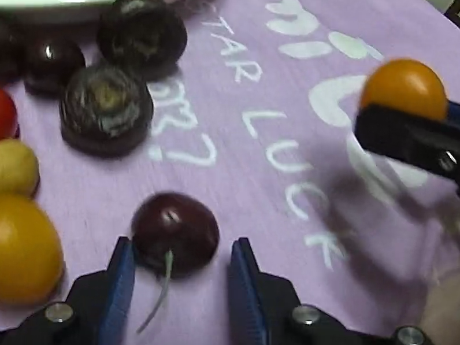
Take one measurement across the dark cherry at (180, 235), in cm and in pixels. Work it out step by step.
True size ≈ 3.0 cm
Endpoints: (130, 227), (218, 242)
Size in the image = √((218 - 130)² + (242 - 227)²) = 89 px
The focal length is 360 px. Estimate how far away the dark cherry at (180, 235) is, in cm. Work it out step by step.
Distance = focal length · true size / size in the image = 360 · 3.0 / 89 = 12.1 cm
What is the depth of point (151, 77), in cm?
17.9
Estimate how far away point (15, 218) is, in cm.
9.8
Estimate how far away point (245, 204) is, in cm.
14.7
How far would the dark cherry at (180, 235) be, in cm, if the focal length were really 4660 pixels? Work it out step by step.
Distance = focal length · true size / size in the image = 4660 · 3.0 / 89 = 157.1 cm
